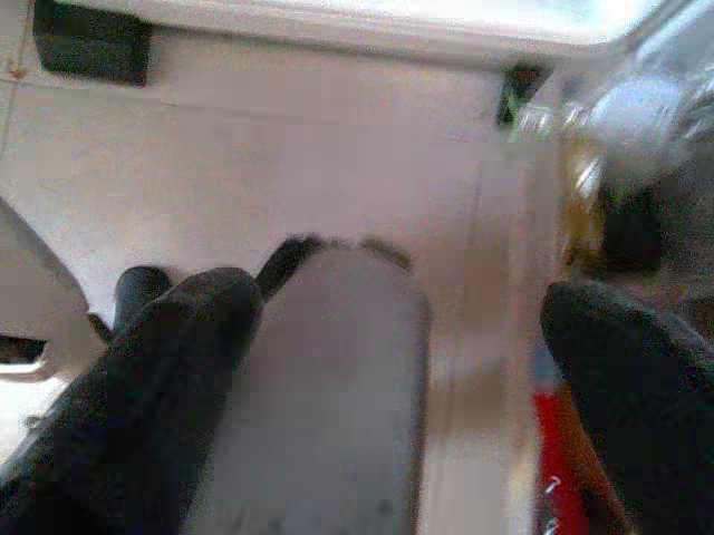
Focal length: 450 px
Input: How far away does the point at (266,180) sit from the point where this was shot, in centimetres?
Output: 53.6 centimetres
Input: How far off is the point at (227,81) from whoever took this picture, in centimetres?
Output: 53.7 centimetres
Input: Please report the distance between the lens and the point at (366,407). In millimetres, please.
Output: 100 millimetres
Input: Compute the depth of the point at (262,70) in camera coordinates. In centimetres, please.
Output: 53.9 centimetres
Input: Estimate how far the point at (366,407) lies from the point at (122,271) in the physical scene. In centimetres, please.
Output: 51.4 centimetres
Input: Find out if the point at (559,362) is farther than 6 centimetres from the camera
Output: yes
